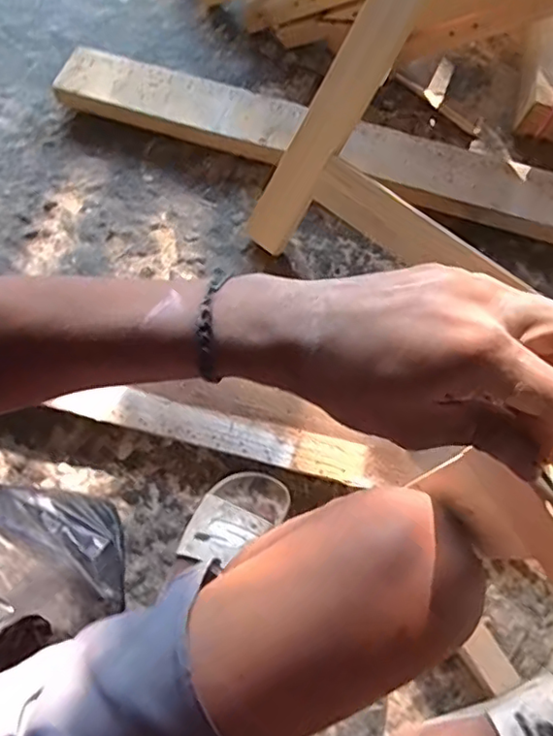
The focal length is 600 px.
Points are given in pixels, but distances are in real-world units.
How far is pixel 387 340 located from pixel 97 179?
85.8 centimetres

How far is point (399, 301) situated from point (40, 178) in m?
0.893

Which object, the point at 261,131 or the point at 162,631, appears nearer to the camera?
the point at 162,631

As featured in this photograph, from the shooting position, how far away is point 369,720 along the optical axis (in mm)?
735

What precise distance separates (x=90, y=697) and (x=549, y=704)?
477 millimetres

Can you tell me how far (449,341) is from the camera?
22.3cm

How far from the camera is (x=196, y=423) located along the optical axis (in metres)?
0.792

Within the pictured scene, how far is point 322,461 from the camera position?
78.0cm

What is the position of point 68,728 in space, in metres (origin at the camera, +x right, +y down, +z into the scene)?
(-0.137, 0.237, 0.401)

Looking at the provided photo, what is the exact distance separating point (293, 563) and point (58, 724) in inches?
7.91

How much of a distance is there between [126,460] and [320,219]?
1.550 ft

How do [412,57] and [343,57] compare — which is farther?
[412,57]

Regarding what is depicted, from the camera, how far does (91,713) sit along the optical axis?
395 millimetres

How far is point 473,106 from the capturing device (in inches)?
40.40

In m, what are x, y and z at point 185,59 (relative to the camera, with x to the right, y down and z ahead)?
(-0.162, -0.550, 1.034)

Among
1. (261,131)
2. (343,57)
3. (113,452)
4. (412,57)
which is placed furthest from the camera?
(412,57)

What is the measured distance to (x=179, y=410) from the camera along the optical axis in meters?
0.801

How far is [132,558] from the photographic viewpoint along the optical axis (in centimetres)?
78.6

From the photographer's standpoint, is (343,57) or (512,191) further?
(512,191)

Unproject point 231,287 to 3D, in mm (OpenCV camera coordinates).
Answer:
(-20, -37, 267)

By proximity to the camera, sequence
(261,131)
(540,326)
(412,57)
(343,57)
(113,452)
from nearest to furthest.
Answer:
(540,326), (343,57), (113,452), (261,131), (412,57)

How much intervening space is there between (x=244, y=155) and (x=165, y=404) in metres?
0.428

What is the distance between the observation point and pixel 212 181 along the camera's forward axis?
95.6 cm
